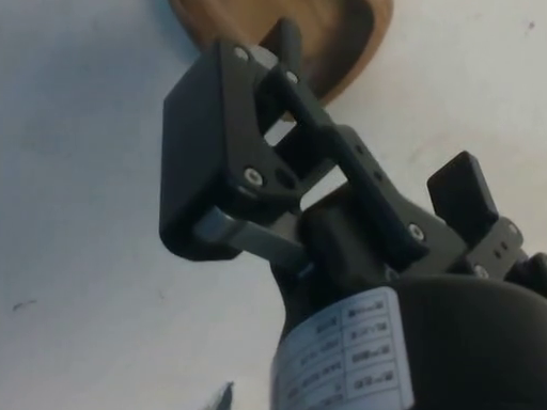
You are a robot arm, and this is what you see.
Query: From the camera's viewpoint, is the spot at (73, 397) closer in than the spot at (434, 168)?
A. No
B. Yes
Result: A. No
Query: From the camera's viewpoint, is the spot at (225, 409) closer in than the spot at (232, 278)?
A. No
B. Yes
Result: A. No
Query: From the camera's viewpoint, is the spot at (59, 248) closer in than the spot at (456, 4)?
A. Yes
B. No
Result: B. No
